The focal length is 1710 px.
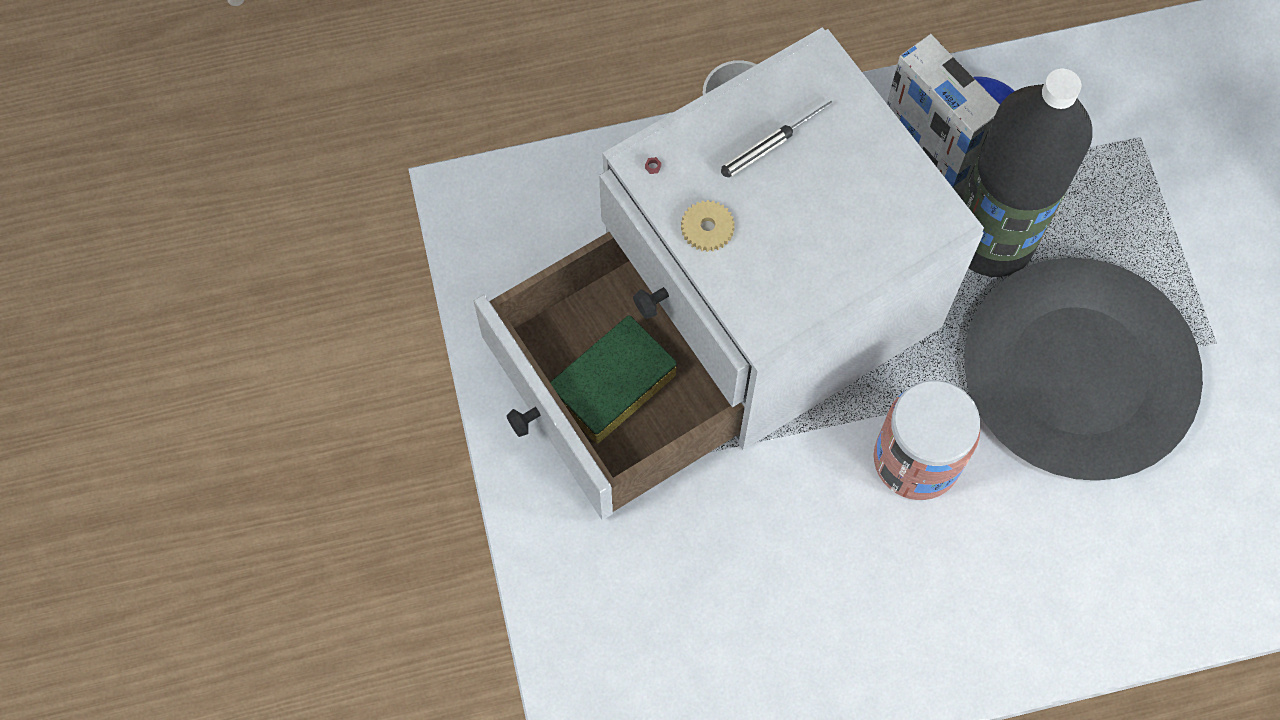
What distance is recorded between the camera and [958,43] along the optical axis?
270.7cm

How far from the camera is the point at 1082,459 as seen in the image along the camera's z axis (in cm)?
164.6

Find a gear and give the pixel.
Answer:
(713, 216)

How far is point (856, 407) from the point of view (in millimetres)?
1677

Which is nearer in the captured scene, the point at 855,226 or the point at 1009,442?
the point at 855,226

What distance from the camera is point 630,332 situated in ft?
5.435

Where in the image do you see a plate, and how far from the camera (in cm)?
(1083, 369), 168.7 cm

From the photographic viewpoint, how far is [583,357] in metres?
1.647

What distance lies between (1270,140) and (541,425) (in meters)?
0.818

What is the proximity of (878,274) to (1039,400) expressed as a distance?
0.946 feet

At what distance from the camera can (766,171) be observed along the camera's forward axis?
59.86 inches

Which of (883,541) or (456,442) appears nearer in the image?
(883,541)

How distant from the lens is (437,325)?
8.328 feet

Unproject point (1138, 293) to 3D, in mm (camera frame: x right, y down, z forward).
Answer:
(498, -66, 1706)

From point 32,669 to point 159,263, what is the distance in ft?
2.043

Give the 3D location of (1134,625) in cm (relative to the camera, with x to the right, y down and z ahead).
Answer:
(46.4, 24.9, 160.1)

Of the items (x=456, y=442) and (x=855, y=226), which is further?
(x=456, y=442)

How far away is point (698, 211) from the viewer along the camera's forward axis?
4.917 ft

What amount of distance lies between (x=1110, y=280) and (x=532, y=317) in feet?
1.902
